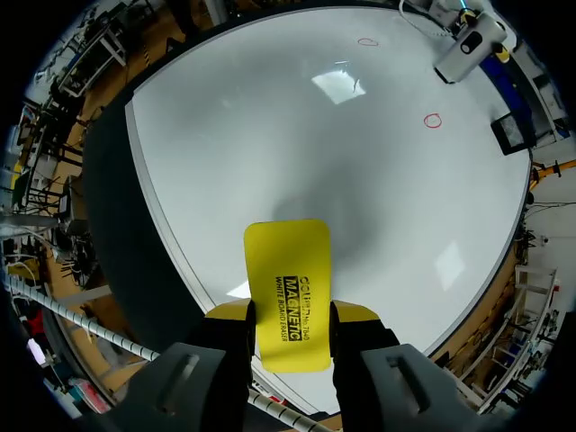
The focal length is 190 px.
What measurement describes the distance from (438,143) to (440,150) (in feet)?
0.034

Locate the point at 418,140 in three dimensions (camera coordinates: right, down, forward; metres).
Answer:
(0.148, -0.094, 0.175)

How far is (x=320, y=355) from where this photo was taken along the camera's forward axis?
95 mm

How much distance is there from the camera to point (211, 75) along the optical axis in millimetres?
178

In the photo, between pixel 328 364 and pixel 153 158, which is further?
pixel 153 158

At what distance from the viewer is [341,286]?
0.166 meters

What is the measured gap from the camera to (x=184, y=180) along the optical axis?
0.170 metres

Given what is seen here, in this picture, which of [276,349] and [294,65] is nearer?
[276,349]

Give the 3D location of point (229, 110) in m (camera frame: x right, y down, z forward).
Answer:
(-0.070, -0.120, 0.174)

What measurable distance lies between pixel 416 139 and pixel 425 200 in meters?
0.073

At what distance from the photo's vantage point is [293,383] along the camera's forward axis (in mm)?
159

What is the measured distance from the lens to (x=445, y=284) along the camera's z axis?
16.6cm

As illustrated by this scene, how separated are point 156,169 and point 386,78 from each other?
1.025 feet

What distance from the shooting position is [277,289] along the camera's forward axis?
0.096m

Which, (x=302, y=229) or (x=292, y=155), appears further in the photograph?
(x=292, y=155)

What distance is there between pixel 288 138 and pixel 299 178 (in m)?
0.043

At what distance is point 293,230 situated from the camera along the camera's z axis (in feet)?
0.312

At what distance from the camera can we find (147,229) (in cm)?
16.7

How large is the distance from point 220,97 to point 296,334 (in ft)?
0.783

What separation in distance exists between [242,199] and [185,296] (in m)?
0.119

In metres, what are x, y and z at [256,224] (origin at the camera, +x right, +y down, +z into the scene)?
(-0.019, 0.002, 0.096)
